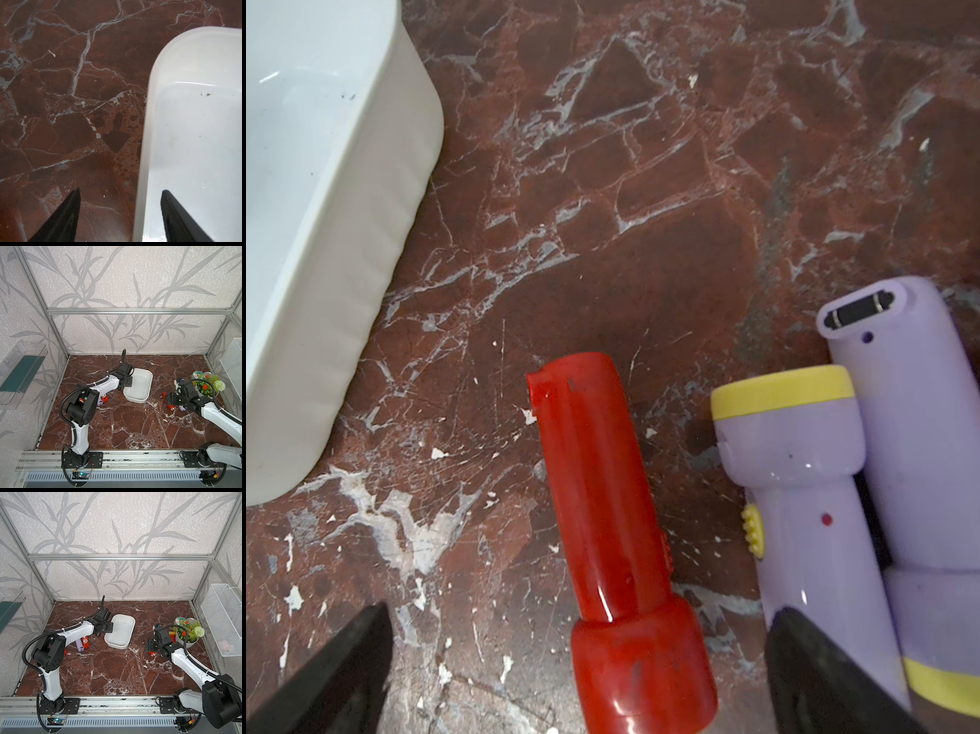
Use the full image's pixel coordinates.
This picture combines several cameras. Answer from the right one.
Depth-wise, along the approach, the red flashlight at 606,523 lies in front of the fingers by 5.3 cm.
